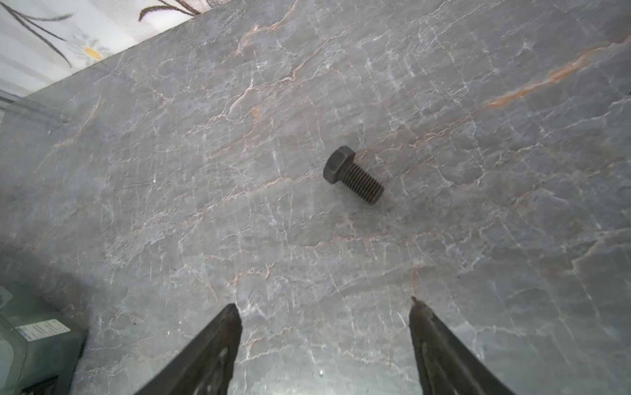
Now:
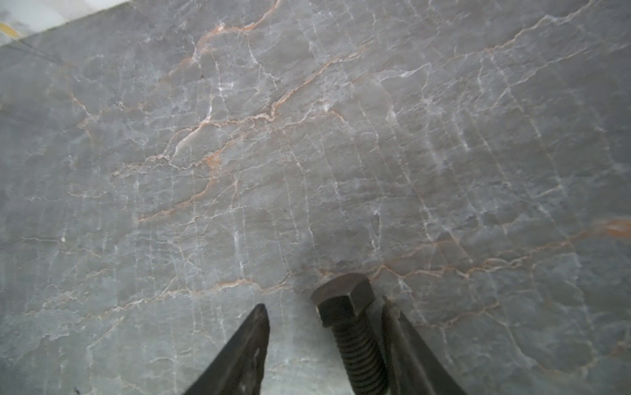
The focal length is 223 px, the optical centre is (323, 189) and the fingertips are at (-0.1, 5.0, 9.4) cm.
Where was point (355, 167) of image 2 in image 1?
[347, 98]
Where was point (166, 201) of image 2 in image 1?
[226, 142]
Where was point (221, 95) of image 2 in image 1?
[258, 70]
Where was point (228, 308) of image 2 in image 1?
[271, 196]
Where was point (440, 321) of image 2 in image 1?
[400, 173]
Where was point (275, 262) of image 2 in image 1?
[300, 163]
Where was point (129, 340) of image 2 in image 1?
[207, 230]
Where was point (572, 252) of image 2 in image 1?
[472, 120]
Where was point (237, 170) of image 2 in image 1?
[272, 114]
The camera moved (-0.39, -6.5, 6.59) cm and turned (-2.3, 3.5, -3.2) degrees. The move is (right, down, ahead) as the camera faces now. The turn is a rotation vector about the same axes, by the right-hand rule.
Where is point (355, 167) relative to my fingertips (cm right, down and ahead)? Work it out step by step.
Match in image 1: (347, 98)
Lens distortion: small, but non-square pixels can throw off triangulation
Depth by eye ≈ 11.4 cm
Right of the camera = (x - centre x) * depth / focal length = (355 - 323) * 11.4 / 223 = 1.6 cm
Down from the camera = (y - centre y) * depth / focal length = (167 - 189) * 11.4 / 223 = -1.1 cm
Offset = (right, down, depth) - fingertips = (1.6, -1.1, 11.4) - (-0.1, 5.0, 9.4) = (1.7, -6.1, 2.0) cm
Between the fingers? no
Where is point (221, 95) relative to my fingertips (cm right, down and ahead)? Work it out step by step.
Match in image 1: (258, 70)
Lens distortion: small, but non-square pixels can throw off triangulation
Depth by eye ≈ 14.8 cm
Right of the camera ≈ -6.8 cm
Down from the camera ≈ -5.9 cm
Offset = (right, down, depth) - fingertips = (-6.8, -5.9, 14.8) - (-0.1, 5.0, 9.4) = (-6.7, -10.9, 5.4) cm
Between the fingers? no
